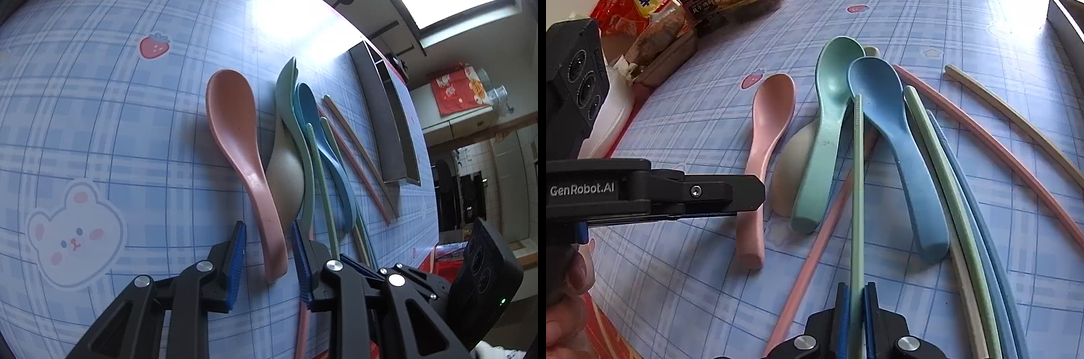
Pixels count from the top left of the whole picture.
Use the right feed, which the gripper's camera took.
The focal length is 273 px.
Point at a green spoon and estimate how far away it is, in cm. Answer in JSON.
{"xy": [827, 120], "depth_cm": 15.5}
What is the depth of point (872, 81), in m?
0.17
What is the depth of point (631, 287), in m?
0.17
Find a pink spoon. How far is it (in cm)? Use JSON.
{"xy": [763, 151], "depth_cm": 16.9}
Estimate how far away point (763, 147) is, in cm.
17.1
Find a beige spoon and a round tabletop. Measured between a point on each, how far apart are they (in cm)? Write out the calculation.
Beige spoon: at (790, 173), depth: about 15.1 cm
Round tabletop: at (1056, 325), depth: about 10.2 cm
Gap across the image: about 15.9 cm
Depth gap = 15.1 - 10.2 = 4.9 cm
Straight-line distance = sqrt(gap across the image^2 + depth gap^2) = sqrt(15.9^2 + 4.9^2) = 16.6 cm
